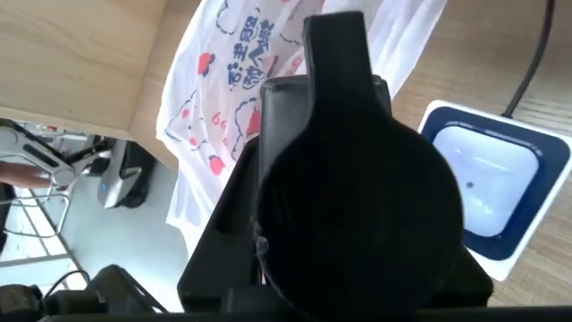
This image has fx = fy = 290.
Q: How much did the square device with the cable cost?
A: Can't tell from the photo.
Q: Tell me which of the bag at (238, 85) and the spot at pixel (71, 165) sits nearer to the lens.
A: bag at (238, 85)
Q: depth of the scanner at (487, 193)
I need it in cm. Digits only.
A: 20.0
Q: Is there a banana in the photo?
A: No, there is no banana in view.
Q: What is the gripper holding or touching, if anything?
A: There is a dark, rounded shape with a narrow end at the gripper, but it's too dark to tell whether it is a held object or part of the gripper.
